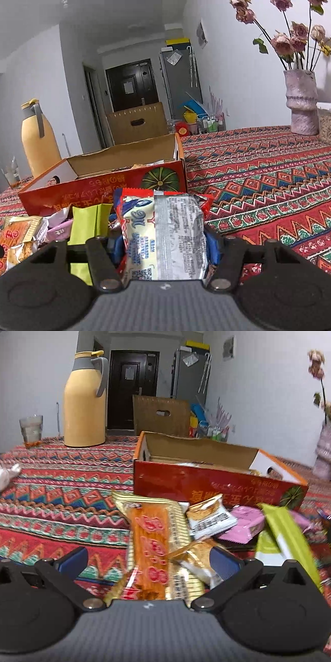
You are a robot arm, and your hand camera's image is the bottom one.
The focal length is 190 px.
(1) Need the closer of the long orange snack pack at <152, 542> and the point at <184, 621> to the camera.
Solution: point at <184, 621>
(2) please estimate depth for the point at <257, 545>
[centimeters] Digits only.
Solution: 21.0
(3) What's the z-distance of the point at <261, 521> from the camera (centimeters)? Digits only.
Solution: 21.8
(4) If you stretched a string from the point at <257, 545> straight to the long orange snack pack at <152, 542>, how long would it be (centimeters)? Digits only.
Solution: 13.0
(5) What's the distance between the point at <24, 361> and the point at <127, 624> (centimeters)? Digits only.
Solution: 335.9
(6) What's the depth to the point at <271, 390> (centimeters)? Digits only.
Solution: 116.2
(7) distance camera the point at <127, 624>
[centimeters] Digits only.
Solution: 4.7
